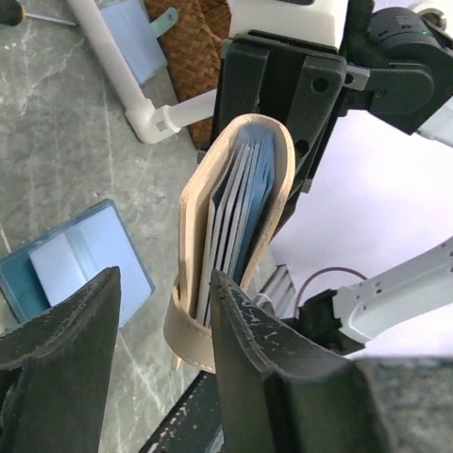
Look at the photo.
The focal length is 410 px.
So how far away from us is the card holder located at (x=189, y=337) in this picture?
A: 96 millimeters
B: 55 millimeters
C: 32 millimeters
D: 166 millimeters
D
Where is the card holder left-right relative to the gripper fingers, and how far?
9 millimeters to the right
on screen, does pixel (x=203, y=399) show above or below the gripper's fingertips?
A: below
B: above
A
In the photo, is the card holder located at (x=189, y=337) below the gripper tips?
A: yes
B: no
A
